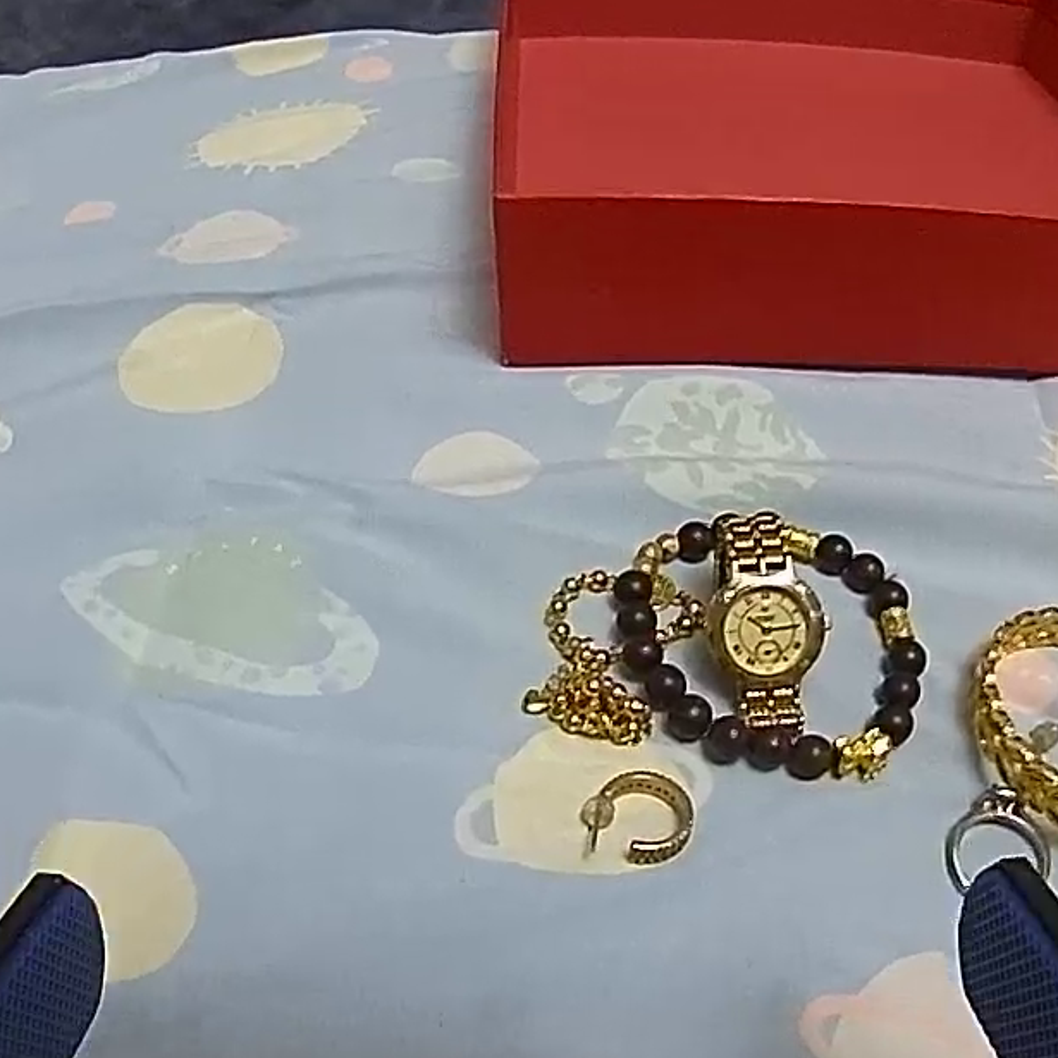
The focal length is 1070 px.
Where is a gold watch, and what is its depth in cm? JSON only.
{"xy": [766, 621], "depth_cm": 19.5}
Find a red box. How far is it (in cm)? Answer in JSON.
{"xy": [804, 157], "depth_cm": 34.3}
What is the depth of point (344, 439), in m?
0.247
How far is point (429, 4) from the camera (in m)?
0.761
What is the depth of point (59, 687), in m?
0.200
